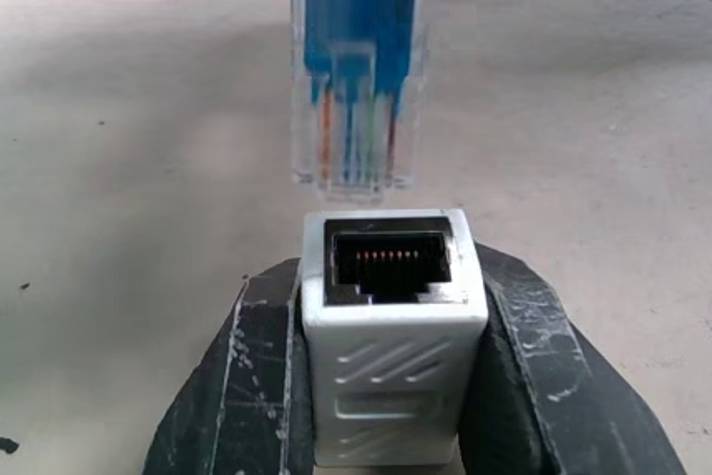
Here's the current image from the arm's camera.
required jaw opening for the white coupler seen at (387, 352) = 2.0 cm.
